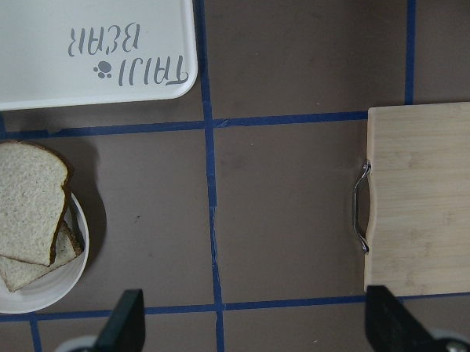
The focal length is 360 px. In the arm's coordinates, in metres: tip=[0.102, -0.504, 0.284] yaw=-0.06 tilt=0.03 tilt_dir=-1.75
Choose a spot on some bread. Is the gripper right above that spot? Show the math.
Bread: at (20, 190)
Going straight down, the gripper lands at: (236, 181)
Error right in the picture ≈ -0.239 m
Error up in the picture ≈ 0.003 m
Picture right, in the arm's axes = (cos(yaw), sin(yaw)) = (cos(-0.06), sin(-0.06)) = (0.998, -0.060)
Picture up, in the arm's axes = (-sin(yaw), cos(yaw)) = (0.060, 0.998)
Move = error right × picture right + error up × picture up = -0.239 × (0.998, -0.060) + 0.003 × (0.060, 0.998) = (-0.238, 0.017) m
Target = tip + move = (0.102, -0.504) + (-0.238, 0.017) = (-0.136, -0.487) m
Length of the move = √((-0.238)² + 0.017²) = 0.239 m
Lined up (within 0.02 m)? 0.239 ≥ 0.02, so no
